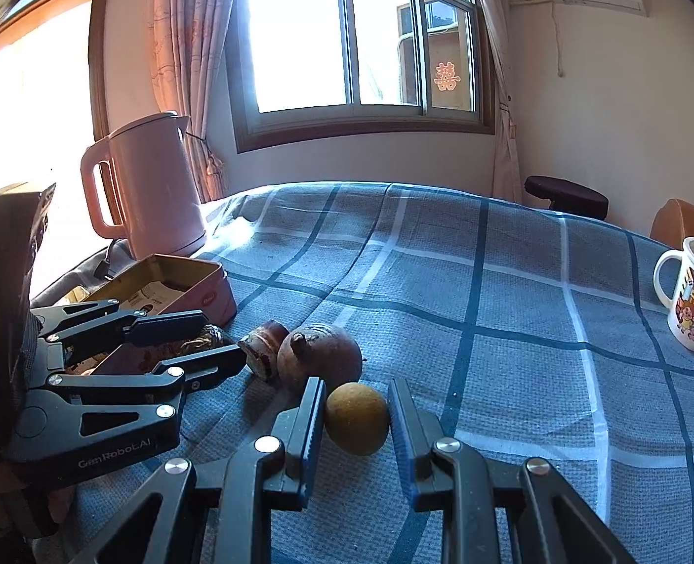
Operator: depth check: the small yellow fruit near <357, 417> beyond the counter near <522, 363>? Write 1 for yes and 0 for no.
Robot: 0
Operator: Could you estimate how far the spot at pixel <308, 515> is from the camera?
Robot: roughly 11.5 centimeters
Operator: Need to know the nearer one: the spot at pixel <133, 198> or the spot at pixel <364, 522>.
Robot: the spot at pixel <364, 522>
